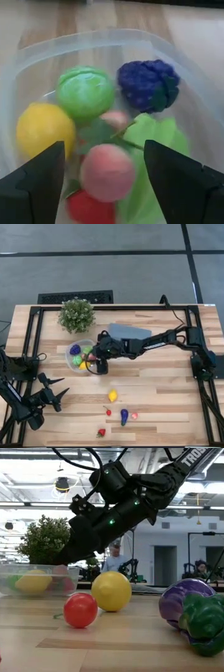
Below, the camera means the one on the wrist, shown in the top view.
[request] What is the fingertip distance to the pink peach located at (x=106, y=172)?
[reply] Approximately 1.9cm.
